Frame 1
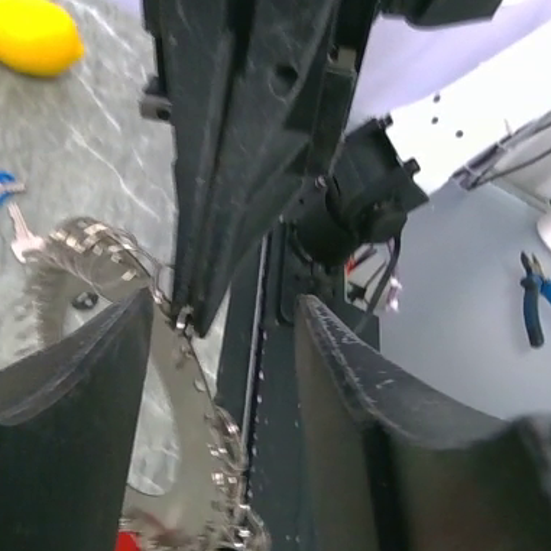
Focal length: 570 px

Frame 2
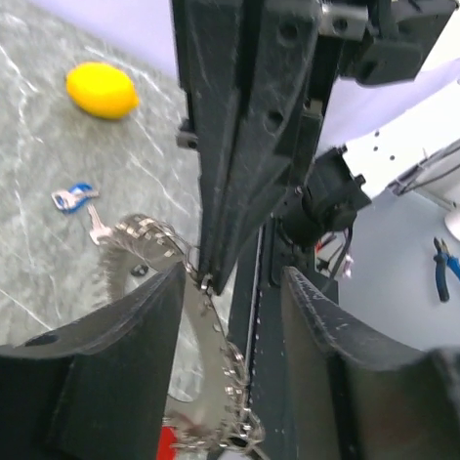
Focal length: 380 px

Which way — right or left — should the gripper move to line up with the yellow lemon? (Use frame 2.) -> left
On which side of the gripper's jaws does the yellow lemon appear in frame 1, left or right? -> left
